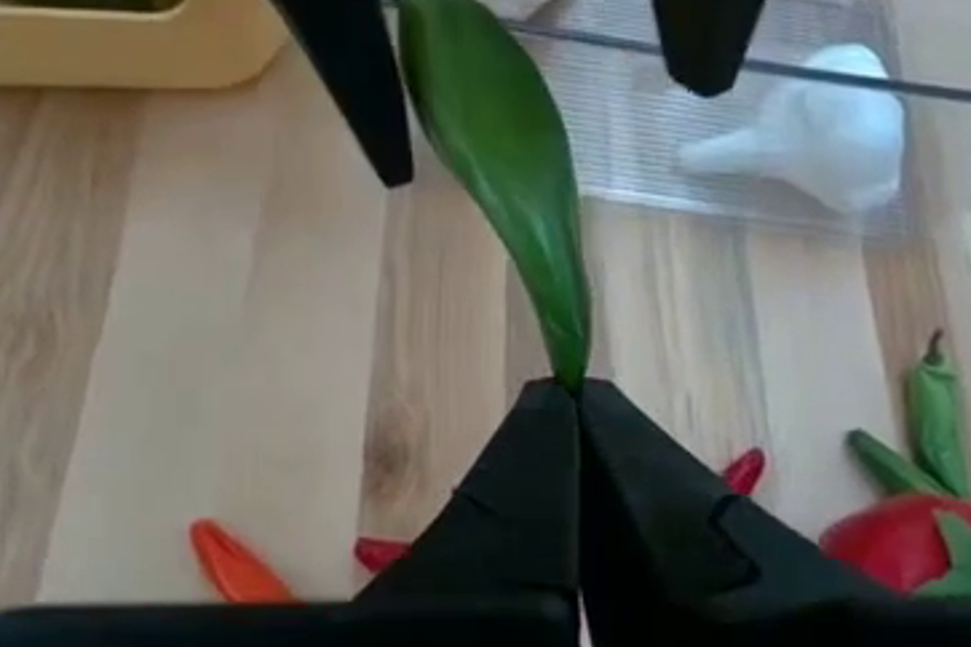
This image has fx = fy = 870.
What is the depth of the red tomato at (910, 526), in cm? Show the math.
Actual size: about 2.1 cm
Edges: (897, 499), (935, 575)
Size in pixels = sqrt((935 - 897)^2 + (575 - 499)^2) = 85 px
Distance from the camera = focal length * actual size / size in pixels = 870 * 2.1 / 85 = 21.5 cm
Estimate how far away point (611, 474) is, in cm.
7.9
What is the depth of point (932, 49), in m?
0.368
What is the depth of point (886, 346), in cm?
30.2
